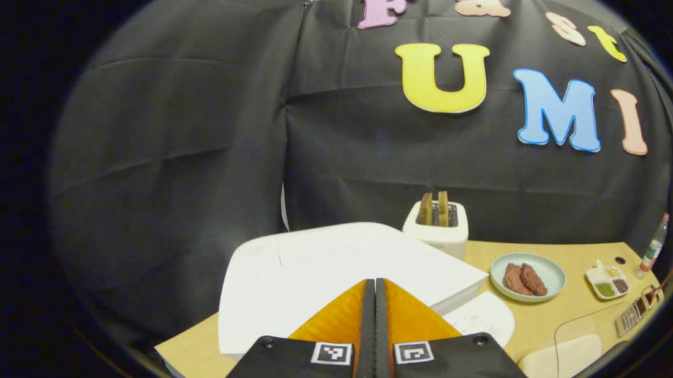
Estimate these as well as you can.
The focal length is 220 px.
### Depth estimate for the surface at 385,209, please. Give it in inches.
The camera is 33.1 in from the surface at 385,209.

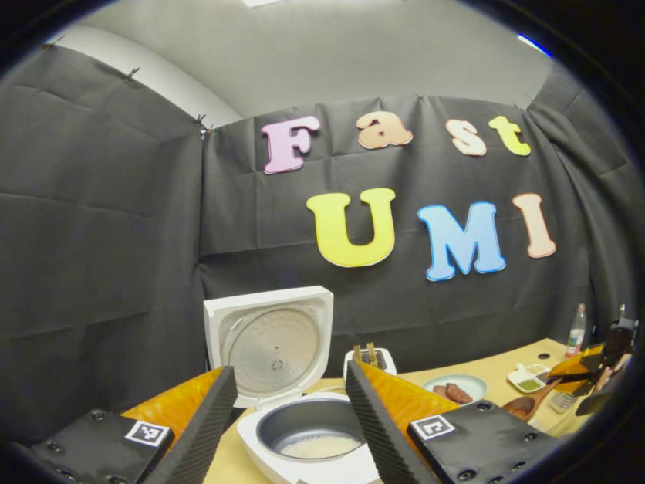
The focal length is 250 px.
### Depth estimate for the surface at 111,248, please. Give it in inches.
The camera is 24.0 in from the surface at 111,248.

